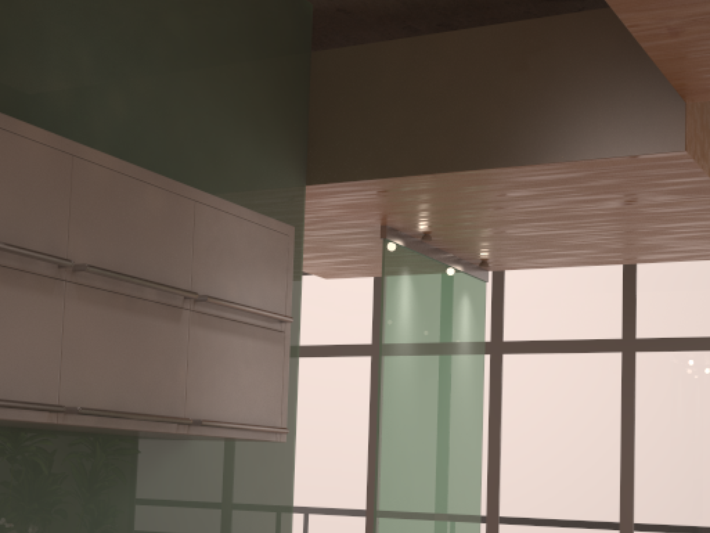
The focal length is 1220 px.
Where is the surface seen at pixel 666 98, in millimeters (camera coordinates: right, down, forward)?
(1124, -600, 4467)

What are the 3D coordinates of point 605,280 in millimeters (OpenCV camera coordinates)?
(1843, 106, 9016)

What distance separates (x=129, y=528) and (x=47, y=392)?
1.01 m

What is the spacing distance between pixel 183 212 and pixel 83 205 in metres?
0.45

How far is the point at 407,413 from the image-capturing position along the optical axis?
597cm

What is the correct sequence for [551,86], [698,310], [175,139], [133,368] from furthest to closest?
[698,310]
[551,86]
[175,139]
[133,368]

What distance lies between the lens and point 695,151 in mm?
4542

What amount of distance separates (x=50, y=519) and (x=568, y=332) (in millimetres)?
5999

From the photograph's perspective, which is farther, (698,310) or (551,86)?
(698,310)

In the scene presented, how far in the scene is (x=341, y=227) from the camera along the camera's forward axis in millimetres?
5942

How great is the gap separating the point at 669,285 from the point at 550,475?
1.63 m

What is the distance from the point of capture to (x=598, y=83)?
4598 millimetres

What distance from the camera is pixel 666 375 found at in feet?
28.5

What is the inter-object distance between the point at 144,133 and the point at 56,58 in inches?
18.3

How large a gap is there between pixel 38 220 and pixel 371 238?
3.20 m

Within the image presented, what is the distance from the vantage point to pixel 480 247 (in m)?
6.30

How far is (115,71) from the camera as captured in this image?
4.04 meters

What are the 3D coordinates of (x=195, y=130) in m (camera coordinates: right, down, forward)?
(-0.57, -0.48, 4.43)

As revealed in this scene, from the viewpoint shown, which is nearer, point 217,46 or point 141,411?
point 141,411

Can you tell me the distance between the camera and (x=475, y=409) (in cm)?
675

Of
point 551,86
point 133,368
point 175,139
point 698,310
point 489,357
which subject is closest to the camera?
point 133,368

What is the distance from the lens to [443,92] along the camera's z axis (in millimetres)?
4893

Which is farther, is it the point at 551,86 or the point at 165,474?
the point at 551,86
